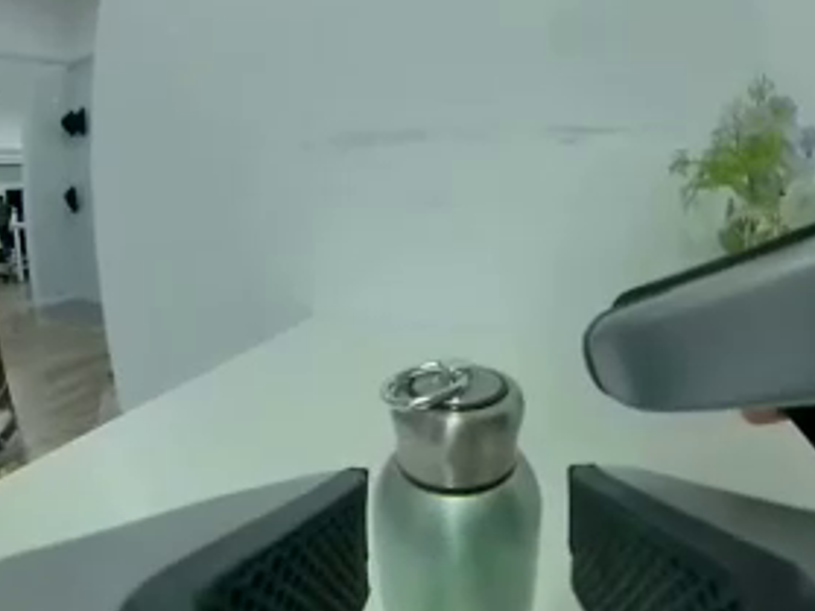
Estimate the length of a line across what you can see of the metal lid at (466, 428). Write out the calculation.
Actual span ~ 4.5 cm
Endpoints: (392, 428), (521, 428)
Span in the image = 521 - 392 = 129 px
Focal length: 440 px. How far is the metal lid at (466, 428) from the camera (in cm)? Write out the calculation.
Depth = focal length * actual span / span in the image = 440 * 4.5 / 129 = 15.3 cm
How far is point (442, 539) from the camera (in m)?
0.148
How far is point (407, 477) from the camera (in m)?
0.155
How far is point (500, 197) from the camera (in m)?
0.604
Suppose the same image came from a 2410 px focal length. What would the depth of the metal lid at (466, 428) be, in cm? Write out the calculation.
Depth = focal length * actual span / span in the image = 2410 * 4.5 / 129 = 84.1 cm
